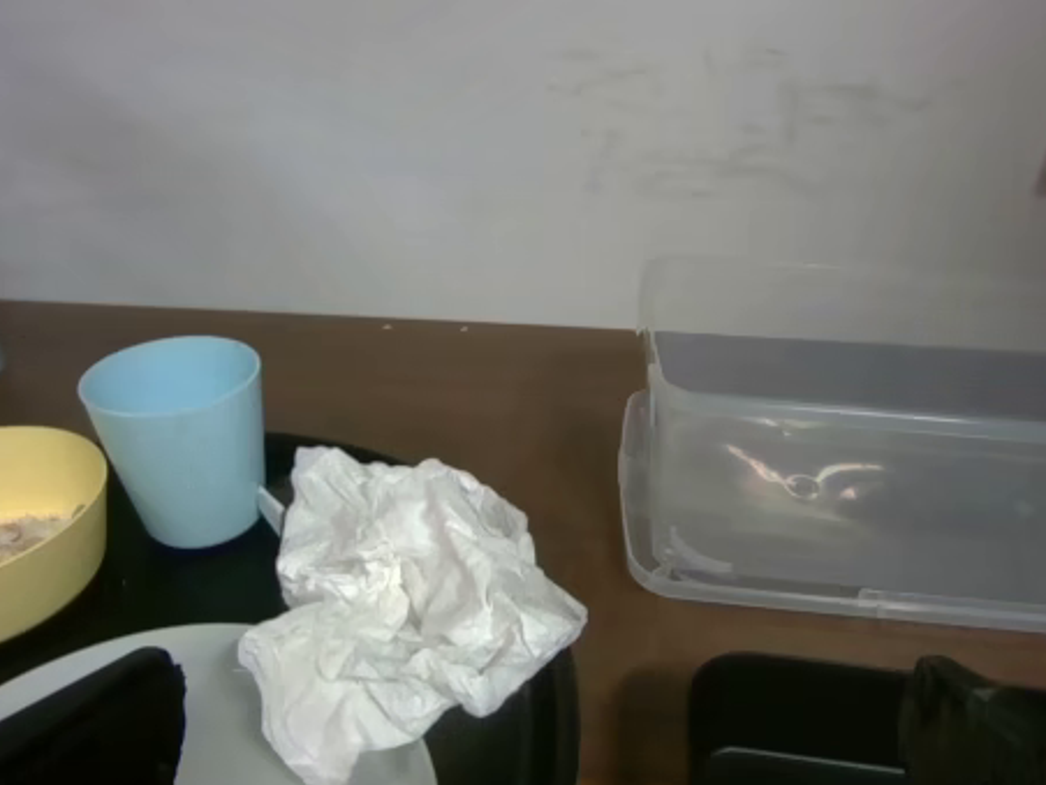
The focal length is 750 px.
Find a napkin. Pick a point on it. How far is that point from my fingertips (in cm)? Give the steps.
Where the fingertips would meet: at (535, 690), depth ≈ 9.5 cm
Napkin: at (429, 621), depth ≈ 27.0 cm
Forward = object depth - fingertip depth = 27.0 - 9.5 = 17.5 cm
Right of the fingertips ≈ -3.9 cm
Down from the fingertips ≈ 4.0 cm
Straight-line distance = √(forward² + right² + down²) = √(17.5² + (-3.9)² + 4.0²) = 18.4 cm
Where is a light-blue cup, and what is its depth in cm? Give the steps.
Location: (170, 392)
Edges: (168, 339), (176, 548)
Size in pixels = √((176 - 168)² + (548 - 339)²) = 209 px
Actual size ≈ 10.2 cm
Depth = focal length × actual size / size in pixels = 750 × 10.2 / 209 = 36.6 cm
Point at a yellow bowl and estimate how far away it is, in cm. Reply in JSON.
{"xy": [26, 471], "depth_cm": 36.4}
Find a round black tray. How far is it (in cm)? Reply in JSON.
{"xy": [505, 756], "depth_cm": 26.5}
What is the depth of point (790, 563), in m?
0.346
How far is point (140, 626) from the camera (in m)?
0.320
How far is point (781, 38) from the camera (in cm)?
51.3
